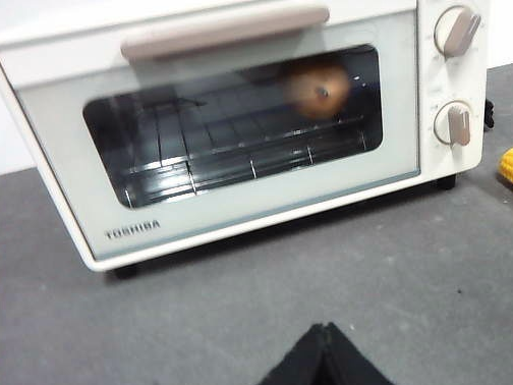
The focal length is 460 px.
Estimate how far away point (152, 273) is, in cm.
40.6
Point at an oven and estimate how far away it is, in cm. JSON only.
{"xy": [245, 195], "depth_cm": 38.6}
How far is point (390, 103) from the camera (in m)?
0.385
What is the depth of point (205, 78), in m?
0.331
